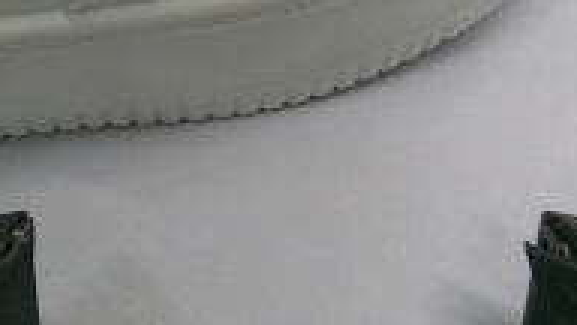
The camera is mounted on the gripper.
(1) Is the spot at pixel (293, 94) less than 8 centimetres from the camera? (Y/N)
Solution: N
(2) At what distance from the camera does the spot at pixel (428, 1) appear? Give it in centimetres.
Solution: 13.6 centimetres
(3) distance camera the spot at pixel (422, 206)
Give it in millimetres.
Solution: 123 millimetres
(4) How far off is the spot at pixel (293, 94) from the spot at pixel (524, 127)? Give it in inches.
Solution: 1.9 inches
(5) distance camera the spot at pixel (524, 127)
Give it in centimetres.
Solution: 13.9 centimetres
